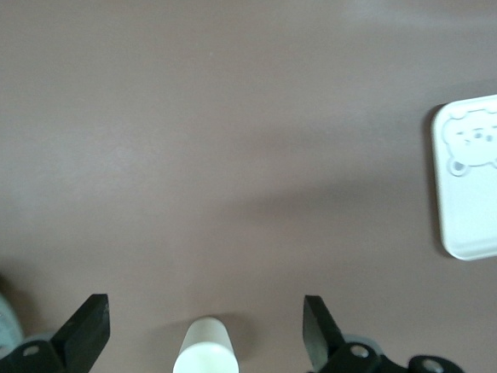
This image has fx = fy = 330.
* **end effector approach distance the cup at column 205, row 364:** 21 cm.
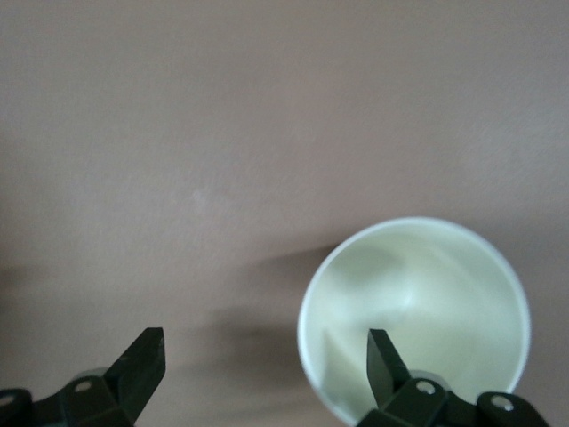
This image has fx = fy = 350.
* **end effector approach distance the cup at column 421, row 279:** 3 cm.
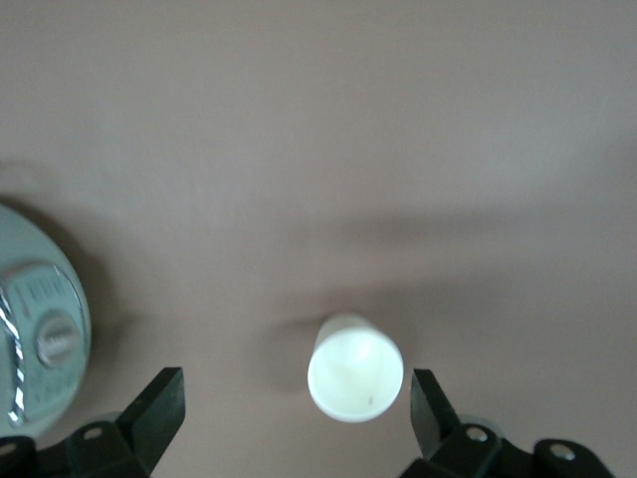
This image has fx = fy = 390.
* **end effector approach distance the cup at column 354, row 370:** 15 cm.
